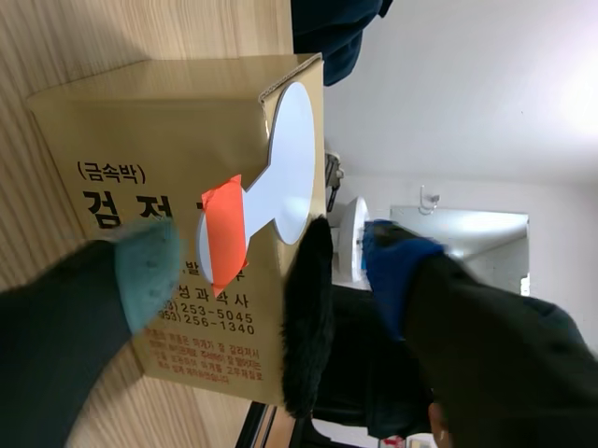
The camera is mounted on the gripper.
the spot at (388,406) z distance from camera: 116.1 centimetres
the spot at (566,66) range from camera: 130.5 centimetres
distance from the spot at (559,258) to the spot at (388,406): 176.2 centimetres
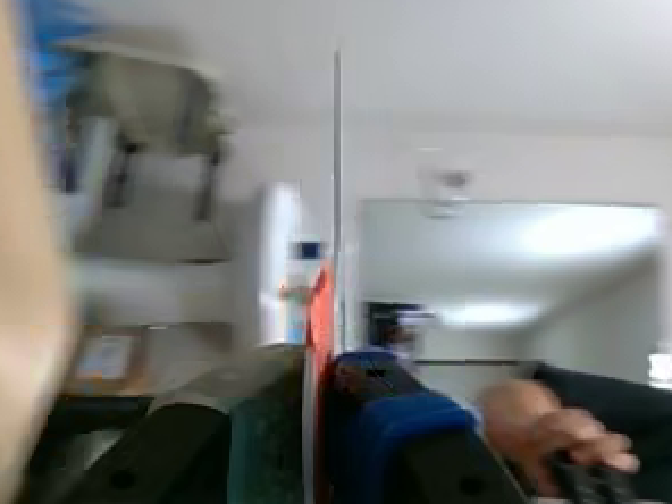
the spot at (359,96) z distance from camera: 238.2 centimetres
the spot at (123,137) range from camera: 250.8 centimetres
distance from the spot at (123,137) to the spot at (1,14): 204.7 centimetres
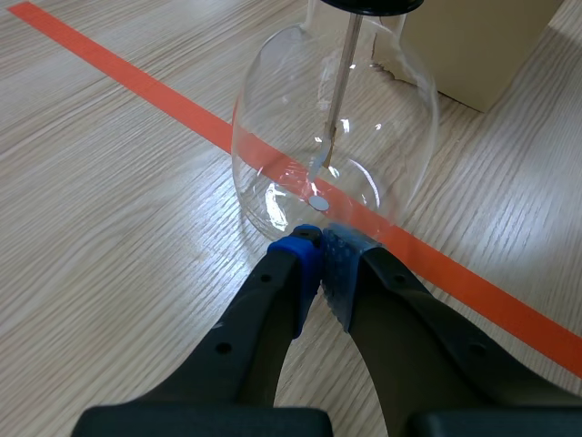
the spot at (112,368) z distance from camera: 15.4 centimetres
the spot at (285,85) range from camera: 13.2 centimetres
distance from the spot at (481,171) to the spot at (340,167): 9.6 centimetres
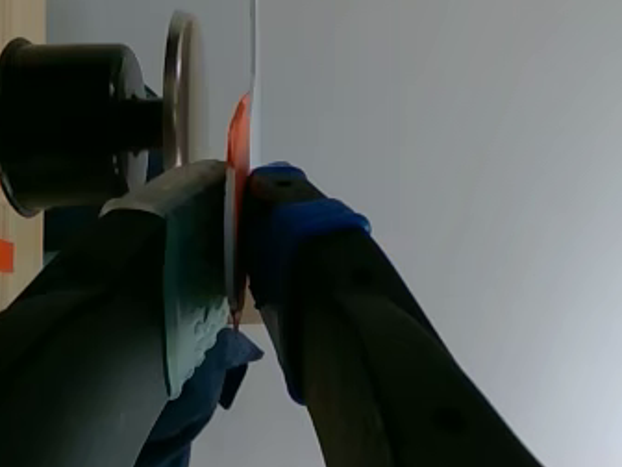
the spot at (482,208) z distance from camera: 115.6 centimetres
the spot at (317,2) range from camera: 93.2 centimetres
distance from the spot at (417,52) to the spot at (317,2): 15.6 centimetres
